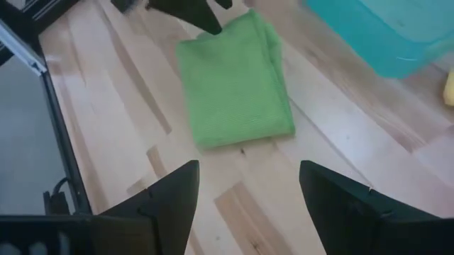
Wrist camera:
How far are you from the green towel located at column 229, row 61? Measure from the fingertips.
~189mm
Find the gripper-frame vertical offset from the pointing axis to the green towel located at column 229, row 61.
up 35mm
